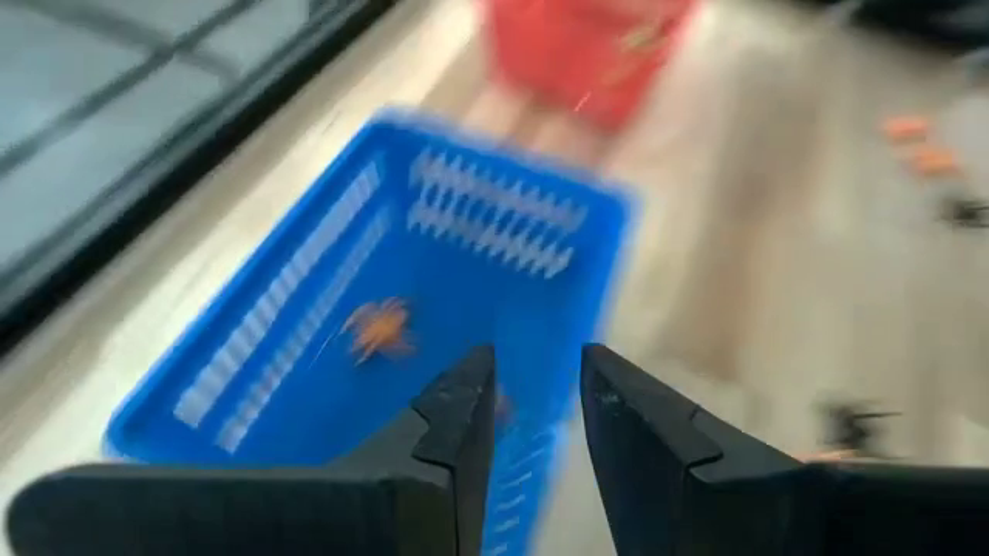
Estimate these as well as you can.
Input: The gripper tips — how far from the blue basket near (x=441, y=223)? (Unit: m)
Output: approx 0.139 m
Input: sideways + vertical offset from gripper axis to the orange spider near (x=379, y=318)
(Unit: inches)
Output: It's 2.4 in left and 1.3 in down in the gripper's frame.
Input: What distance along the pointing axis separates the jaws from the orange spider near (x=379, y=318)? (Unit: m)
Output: The orange spider near (x=379, y=318): 0.099 m.
